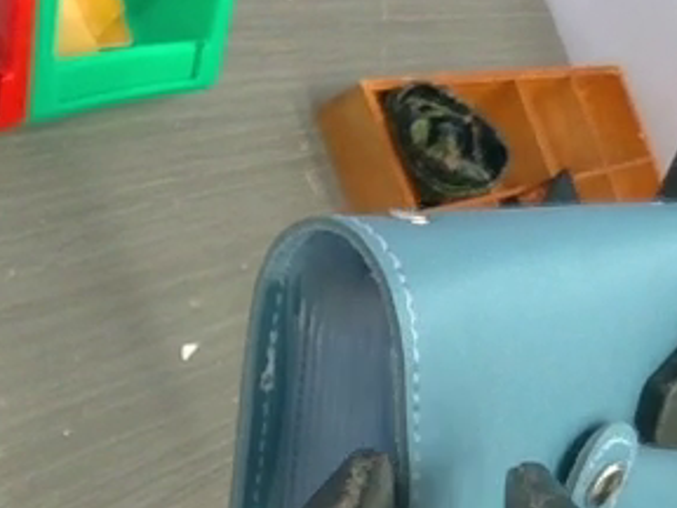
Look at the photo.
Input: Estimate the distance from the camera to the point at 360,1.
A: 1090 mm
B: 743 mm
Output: B
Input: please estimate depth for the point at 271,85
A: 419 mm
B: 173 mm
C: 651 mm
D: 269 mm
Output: C
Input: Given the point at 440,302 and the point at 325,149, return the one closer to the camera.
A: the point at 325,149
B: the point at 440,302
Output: B
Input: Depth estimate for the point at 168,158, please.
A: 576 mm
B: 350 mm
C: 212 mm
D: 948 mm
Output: A
